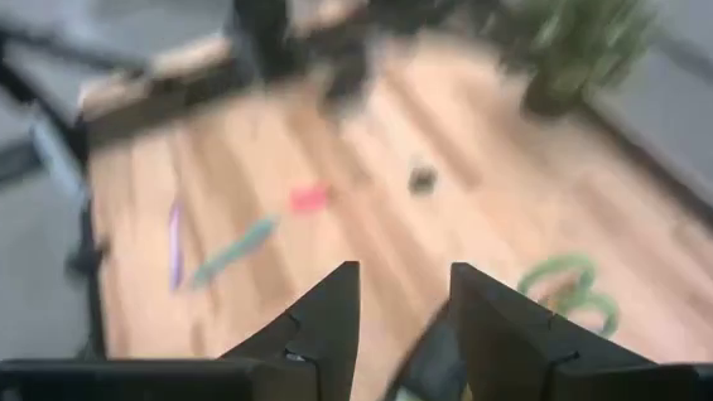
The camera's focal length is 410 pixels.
- Tell me the distance from the viewpoint to pixel (153, 164). (in cm) Answer in JSON.
- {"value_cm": 66.4}
- Would you say pixel (124, 126) sits under 100 cm away from the camera? Answer in JSON.
- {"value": true}
- What is the true 3D distance from pixel (555, 27) to pixel (153, 164), in cm? Answer in JSON.
- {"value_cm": 60.4}
- the depth at pixel (555, 27), in cm? Answer in JSON.
- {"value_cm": 45.8}
- I'd like to know which is nearer the camera: pixel (110, 124) or pixel (685, 244). Answer in JSON.
- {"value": "pixel (685, 244)"}
